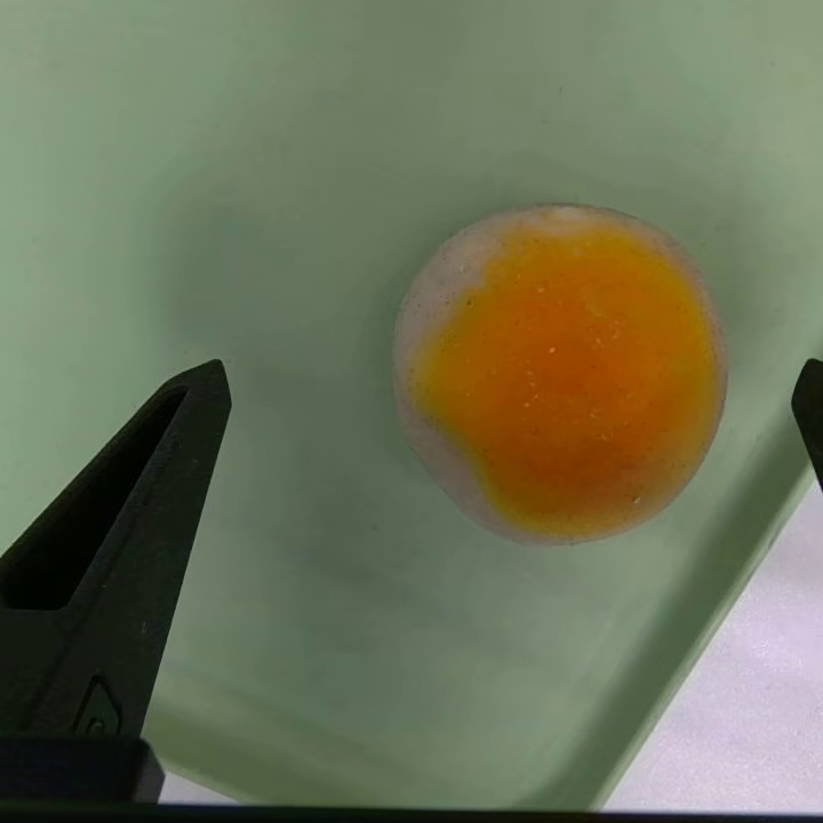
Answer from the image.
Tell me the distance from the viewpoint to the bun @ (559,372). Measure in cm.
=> approximately 12.2 centimeters
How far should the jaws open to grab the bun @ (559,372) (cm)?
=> approximately 5.8 centimeters
